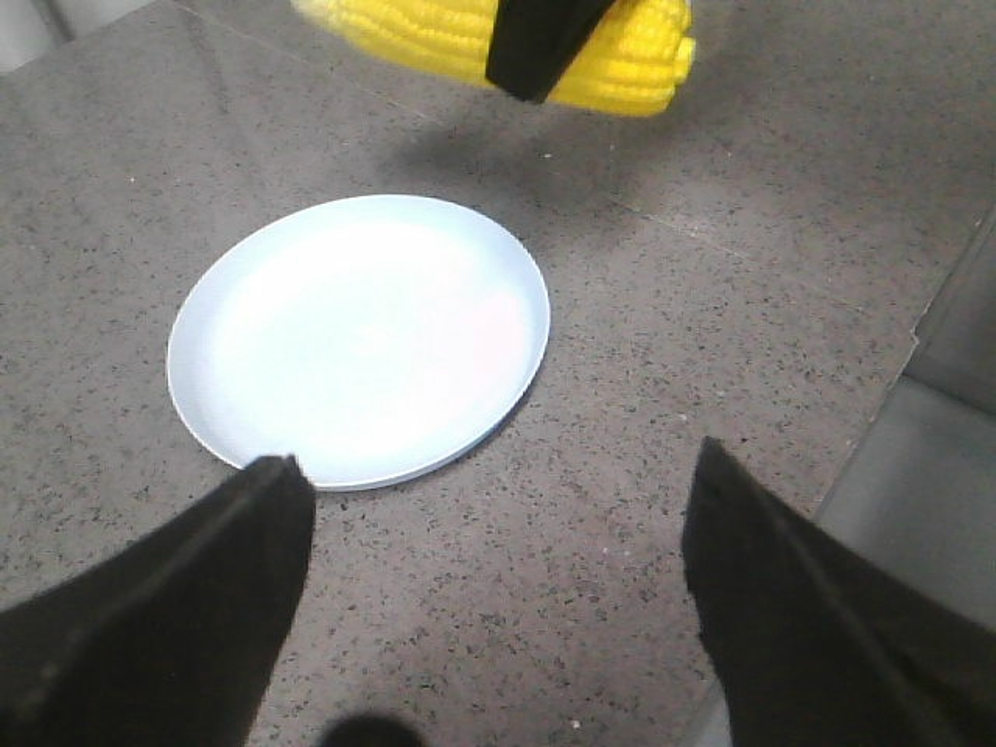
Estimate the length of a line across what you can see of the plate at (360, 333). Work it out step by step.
Physical size: about 18.2 cm
Edges: (173, 405), (544, 282)
Size in pixels = sqrt((544 - 173)^2 + (405 - 282)^2) = 391 px
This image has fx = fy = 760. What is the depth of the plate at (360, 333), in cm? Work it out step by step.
Distance = focal length * physical size / size in pixels = 760 * 18.2 / 391 = 35.4 cm
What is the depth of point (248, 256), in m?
0.410
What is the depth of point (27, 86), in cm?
57.6
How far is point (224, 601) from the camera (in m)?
0.089
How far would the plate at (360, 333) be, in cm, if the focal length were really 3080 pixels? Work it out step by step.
Distance = focal length * physical size / size in pixels = 3080 * 18.2 / 391 = 143.4 cm
